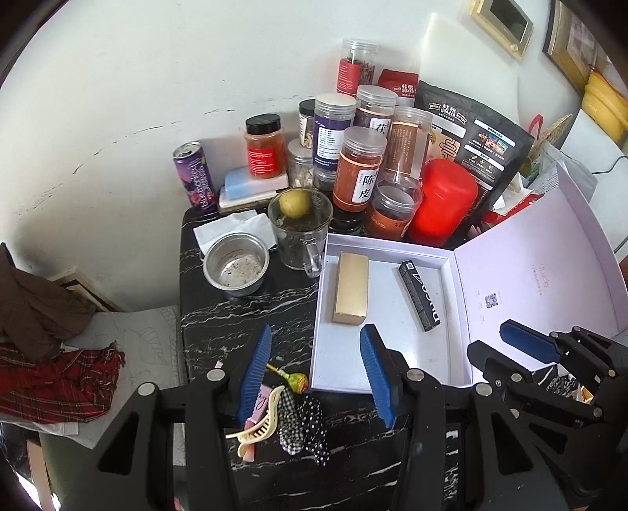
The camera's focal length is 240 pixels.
Of the lemon at [295, 204] and the open pale lilac gift box at [431, 355], the one nearer the lens is the open pale lilac gift box.
Measured from the camera, the farther of the spot at pixel [375, 350] and the spot at pixel [404, 155] is the spot at pixel [404, 155].
The z-distance from the camera to the steel bowl at [237, 263] is three hundred ninety-one millimetres.
The Euclidean distance from the slim black box at [419, 295] to the black pouch at [475, 137] measures three hundred five millimetres.
Going straight from the red canister at [441, 202] to the gold rectangular box at [351, 287] covers one hundred ninety-nine millimetres.
